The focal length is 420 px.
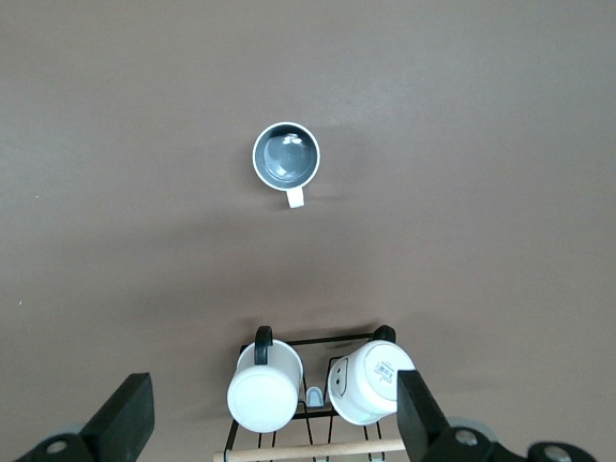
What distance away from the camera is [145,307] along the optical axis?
0.649m

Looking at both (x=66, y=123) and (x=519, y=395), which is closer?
(x=66, y=123)

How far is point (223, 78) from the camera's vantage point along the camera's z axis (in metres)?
0.580

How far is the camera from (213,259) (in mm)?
632

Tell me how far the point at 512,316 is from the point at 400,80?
397mm

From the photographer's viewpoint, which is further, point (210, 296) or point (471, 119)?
point (210, 296)

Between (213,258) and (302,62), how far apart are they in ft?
1.030

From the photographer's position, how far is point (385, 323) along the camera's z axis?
650mm

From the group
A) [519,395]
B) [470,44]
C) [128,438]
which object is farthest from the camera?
[519,395]

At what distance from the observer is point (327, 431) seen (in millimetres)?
673

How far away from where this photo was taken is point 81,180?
61.0 cm

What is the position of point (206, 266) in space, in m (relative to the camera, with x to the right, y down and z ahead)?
(-0.156, 0.054, 0.635)

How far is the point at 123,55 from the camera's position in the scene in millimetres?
575

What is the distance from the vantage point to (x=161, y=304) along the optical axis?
64.8 cm

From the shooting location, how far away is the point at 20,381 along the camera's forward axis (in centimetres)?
67.7

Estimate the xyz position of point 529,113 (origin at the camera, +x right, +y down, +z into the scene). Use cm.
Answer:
(31.4, -16.7, 58.5)

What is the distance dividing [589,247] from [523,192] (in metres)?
0.135

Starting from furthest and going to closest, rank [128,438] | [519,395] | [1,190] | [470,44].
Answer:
[519,395] → [1,190] → [470,44] → [128,438]

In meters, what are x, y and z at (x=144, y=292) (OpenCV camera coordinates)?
(-0.256, 0.095, 0.644)

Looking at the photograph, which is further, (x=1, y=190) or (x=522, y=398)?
(x=522, y=398)

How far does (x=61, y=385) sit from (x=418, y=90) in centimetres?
72.9

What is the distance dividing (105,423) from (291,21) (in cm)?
56.5

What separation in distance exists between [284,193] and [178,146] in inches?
6.64
